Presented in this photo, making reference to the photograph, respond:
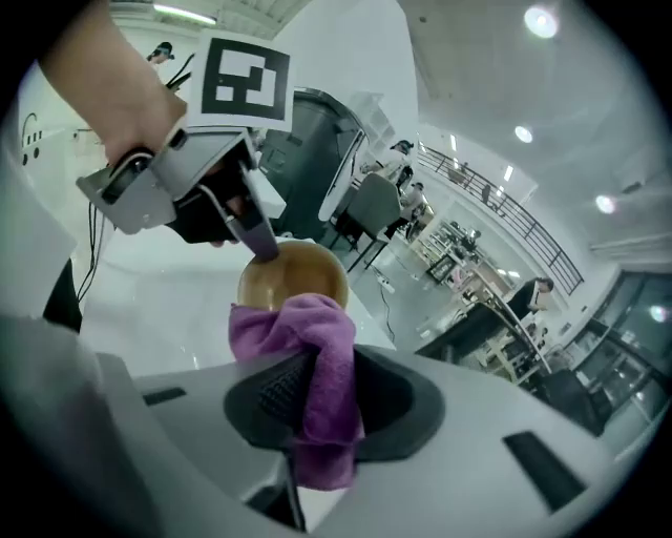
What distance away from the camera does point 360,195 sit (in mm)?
1184

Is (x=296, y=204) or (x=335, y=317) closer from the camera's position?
(x=335, y=317)

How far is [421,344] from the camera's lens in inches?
47.70

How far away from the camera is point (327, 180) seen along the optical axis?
1.022 meters

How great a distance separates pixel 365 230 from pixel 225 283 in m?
1.144

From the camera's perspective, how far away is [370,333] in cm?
25.9

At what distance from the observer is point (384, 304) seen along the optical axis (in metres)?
1.391

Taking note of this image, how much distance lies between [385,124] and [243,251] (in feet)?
9.905

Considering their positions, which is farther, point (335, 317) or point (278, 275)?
point (278, 275)

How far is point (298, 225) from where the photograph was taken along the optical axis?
116.1 centimetres

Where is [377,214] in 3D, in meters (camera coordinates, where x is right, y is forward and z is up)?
(0.318, 1.138, 0.380)

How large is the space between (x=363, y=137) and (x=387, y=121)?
1873 mm

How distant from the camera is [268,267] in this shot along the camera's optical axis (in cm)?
16.8

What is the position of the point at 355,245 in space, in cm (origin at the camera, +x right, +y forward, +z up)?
(23.8, 183.1, 23.4)

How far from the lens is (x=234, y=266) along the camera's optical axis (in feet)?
0.751

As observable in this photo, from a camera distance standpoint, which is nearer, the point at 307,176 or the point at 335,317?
the point at 335,317

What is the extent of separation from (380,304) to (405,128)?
10.828ft
